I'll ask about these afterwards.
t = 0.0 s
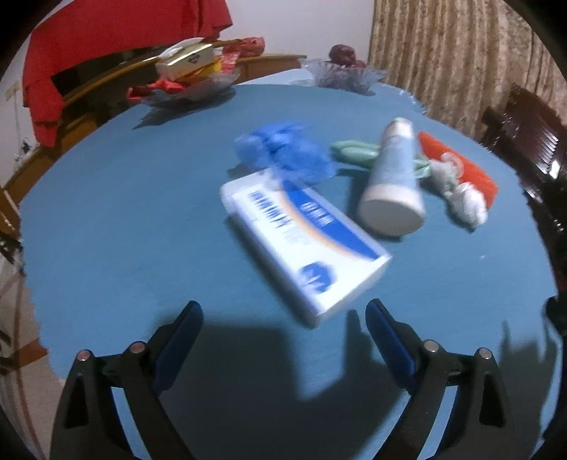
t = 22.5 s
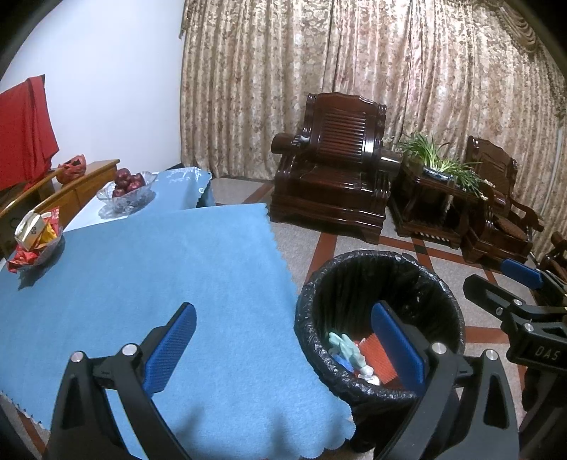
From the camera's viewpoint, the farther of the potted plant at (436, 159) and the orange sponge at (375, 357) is the potted plant.
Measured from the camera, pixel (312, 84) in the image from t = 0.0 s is 55.5 centimetres away.
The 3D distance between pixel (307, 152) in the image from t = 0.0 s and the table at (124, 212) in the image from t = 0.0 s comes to 20.1 centimetres.
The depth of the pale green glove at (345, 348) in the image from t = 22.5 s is 45.0 centimetres.
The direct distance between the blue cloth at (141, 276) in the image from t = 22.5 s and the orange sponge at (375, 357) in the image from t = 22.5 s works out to 58.1 centimetres.
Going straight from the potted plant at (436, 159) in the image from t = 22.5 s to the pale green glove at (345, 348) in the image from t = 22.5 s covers 157.2 centimetres.
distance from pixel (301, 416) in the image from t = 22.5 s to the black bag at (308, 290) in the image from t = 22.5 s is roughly 21.9 centimetres
